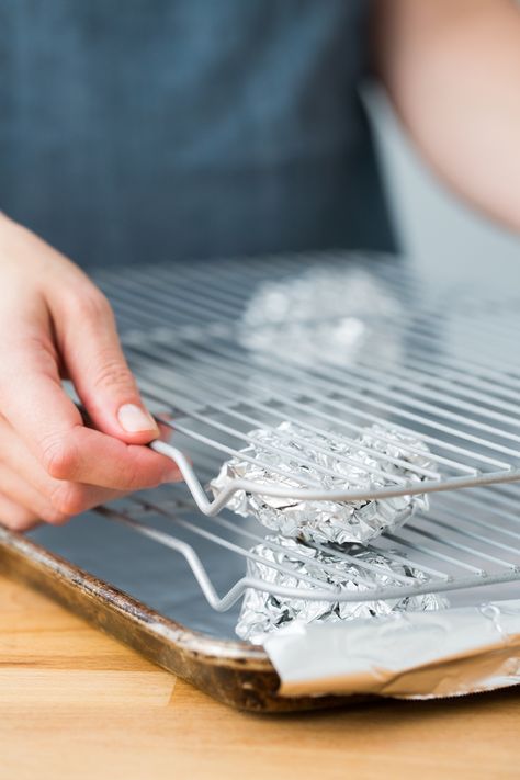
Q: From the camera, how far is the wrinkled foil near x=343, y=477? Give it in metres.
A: 0.619 m
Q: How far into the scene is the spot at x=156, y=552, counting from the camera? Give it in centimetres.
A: 72.6 cm
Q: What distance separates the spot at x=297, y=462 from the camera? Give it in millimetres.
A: 651 mm
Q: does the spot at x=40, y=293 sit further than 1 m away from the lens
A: No
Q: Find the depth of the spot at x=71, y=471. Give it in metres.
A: 0.677 m
